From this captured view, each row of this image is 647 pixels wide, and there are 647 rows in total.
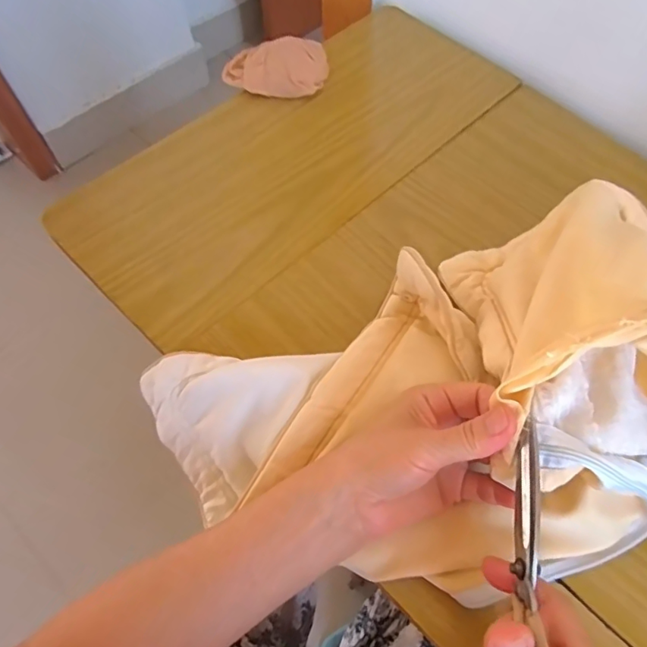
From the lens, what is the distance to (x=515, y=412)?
0.780ft

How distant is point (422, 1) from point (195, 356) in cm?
49.9

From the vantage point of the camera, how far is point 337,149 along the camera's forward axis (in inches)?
18.05

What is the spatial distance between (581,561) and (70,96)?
5.209 ft

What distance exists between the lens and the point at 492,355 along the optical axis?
0.284 m

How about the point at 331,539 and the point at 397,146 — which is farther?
the point at 397,146

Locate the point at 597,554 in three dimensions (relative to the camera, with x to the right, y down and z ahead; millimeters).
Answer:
(161, 136, 279)

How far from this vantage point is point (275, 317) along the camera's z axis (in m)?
0.374

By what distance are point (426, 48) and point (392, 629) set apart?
0.621 meters

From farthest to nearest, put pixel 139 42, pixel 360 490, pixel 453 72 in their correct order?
pixel 139 42, pixel 453 72, pixel 360 490

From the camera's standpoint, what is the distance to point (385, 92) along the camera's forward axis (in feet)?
1.630

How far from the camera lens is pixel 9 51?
1.296 m

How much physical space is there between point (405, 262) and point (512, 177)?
0.170 meters

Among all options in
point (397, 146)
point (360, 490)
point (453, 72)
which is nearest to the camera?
point (360, 490)

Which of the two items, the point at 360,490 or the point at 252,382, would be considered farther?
the point at 252,382

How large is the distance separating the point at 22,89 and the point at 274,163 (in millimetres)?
1228

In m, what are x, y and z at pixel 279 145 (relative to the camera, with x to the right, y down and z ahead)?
(-0.038, -0.157, 0.463)

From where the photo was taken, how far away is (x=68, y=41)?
1.374 meters

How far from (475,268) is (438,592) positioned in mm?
220

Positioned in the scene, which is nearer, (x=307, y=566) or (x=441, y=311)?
(x=307, y=566)

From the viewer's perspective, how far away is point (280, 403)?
314 millimetres

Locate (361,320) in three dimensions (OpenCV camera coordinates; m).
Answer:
(0.028, -0.002, 0.371)

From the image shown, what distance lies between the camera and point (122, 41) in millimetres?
1439
